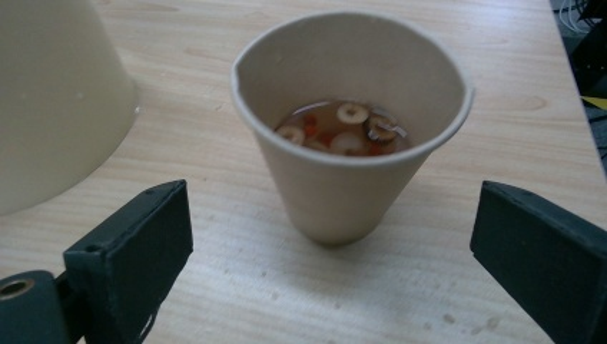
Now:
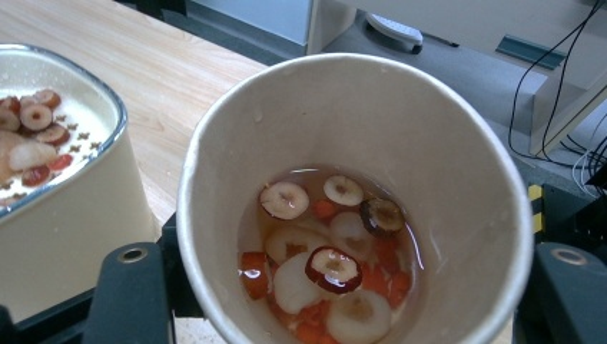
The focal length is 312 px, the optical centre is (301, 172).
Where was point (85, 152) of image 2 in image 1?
out of view
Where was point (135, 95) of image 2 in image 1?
out of view
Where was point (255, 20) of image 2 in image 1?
out of view
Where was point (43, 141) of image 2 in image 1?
out of view
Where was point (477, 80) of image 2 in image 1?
out of view
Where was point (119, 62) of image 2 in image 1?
out of view
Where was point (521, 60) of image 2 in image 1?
out of view
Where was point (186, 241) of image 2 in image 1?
moved
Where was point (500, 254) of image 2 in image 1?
on the gripper
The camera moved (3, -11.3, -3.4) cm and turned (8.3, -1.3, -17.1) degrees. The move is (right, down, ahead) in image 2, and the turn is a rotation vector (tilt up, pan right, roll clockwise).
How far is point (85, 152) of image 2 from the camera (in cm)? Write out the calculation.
Same point in image 1: out of view, so can't triangulate
Estimated depth ≈ 18.6 cm
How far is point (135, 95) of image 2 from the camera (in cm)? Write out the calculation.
Same point in image 1: out of view, so can't triangulate
Estimated depth ≈ 38.2 cm
